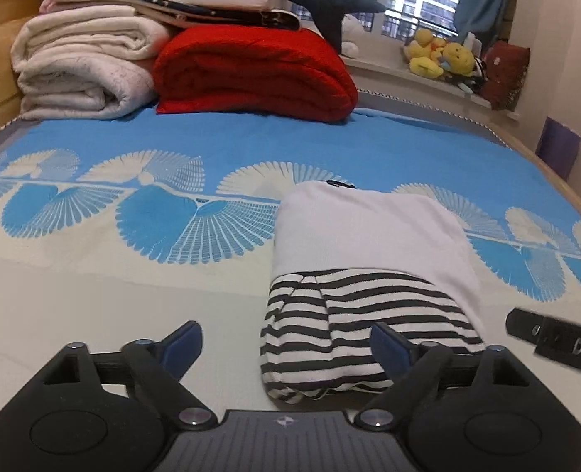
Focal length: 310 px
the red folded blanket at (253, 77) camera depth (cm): 75.1
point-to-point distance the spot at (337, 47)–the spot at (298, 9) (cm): 19.6
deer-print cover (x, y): no deer-print cover in view
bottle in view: NO
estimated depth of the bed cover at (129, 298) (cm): 32.0
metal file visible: NO
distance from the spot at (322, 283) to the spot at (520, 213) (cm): 66.4
